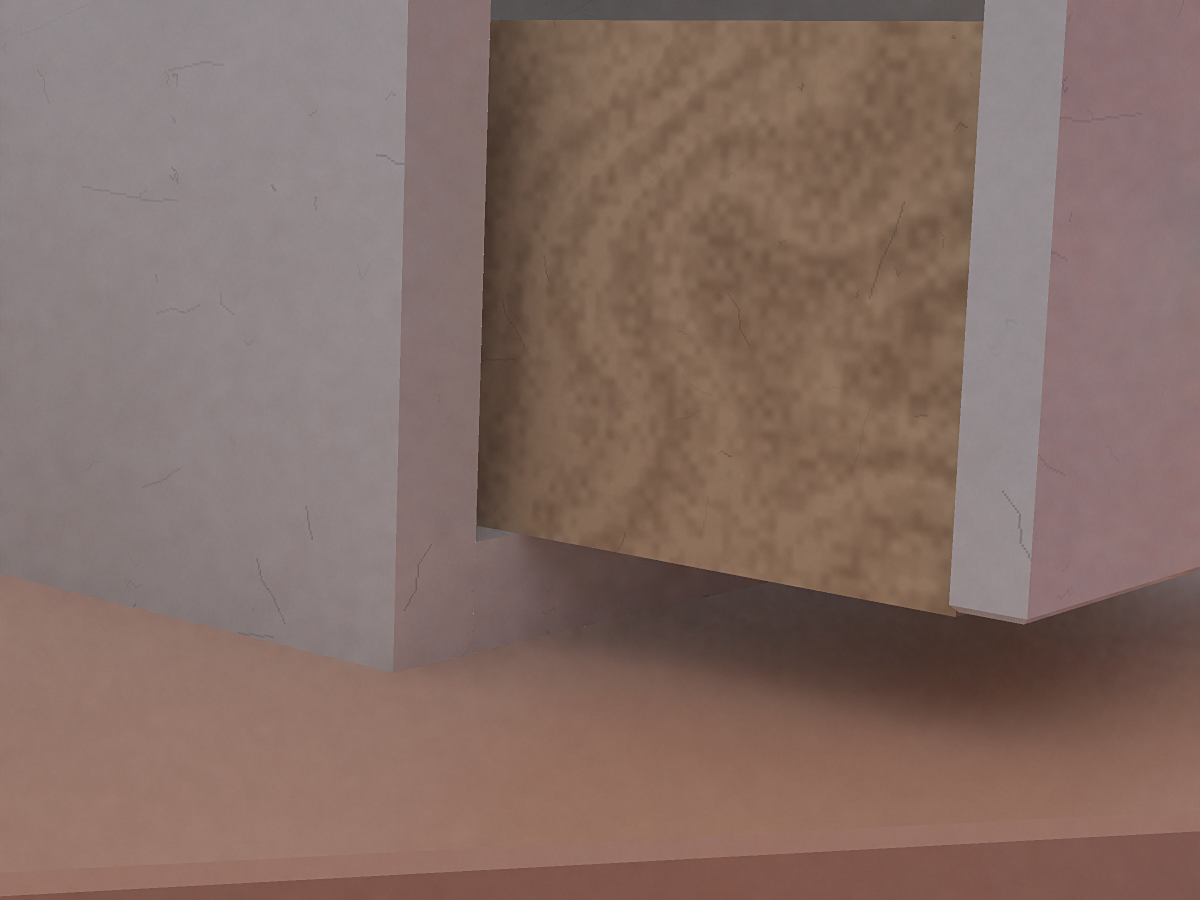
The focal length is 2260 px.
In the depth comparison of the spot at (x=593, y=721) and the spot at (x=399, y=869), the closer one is the spot at (x=399, y=869).
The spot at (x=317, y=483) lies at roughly 34.8 centimeters from the camera.
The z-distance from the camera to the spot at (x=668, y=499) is 34.1 centimeters.
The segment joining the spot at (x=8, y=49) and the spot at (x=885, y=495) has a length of 17.4 centimeters.
